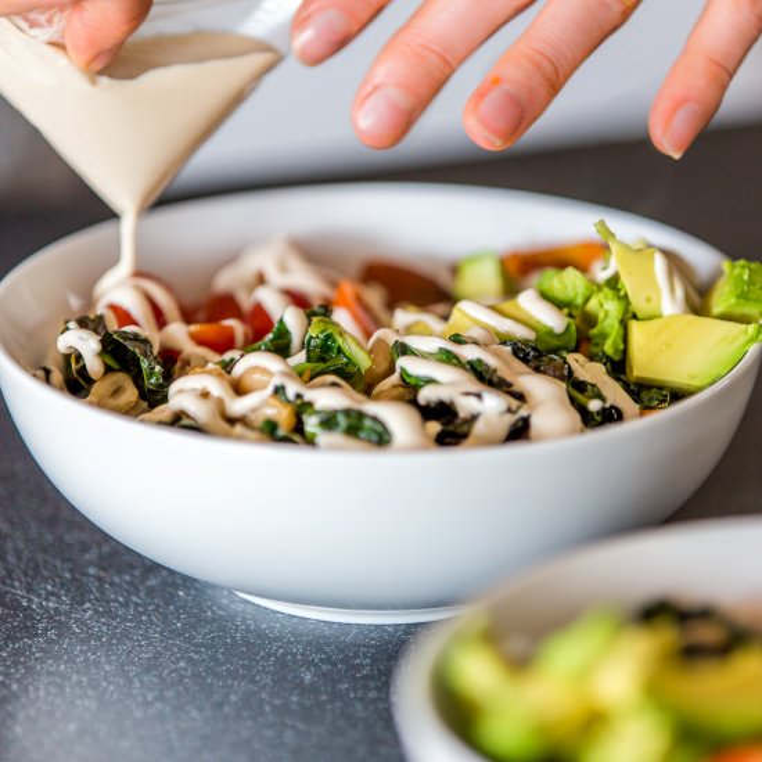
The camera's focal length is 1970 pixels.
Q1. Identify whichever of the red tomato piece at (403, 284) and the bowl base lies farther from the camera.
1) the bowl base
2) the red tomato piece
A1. 2

